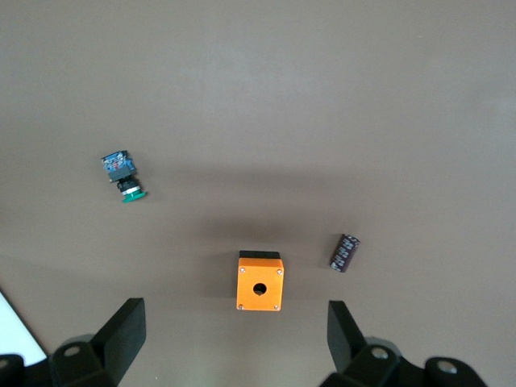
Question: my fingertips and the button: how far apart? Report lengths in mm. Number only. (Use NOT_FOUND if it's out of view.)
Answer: 386

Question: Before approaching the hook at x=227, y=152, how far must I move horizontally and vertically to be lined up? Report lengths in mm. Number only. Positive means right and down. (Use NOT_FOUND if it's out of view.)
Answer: NOT_FOUND

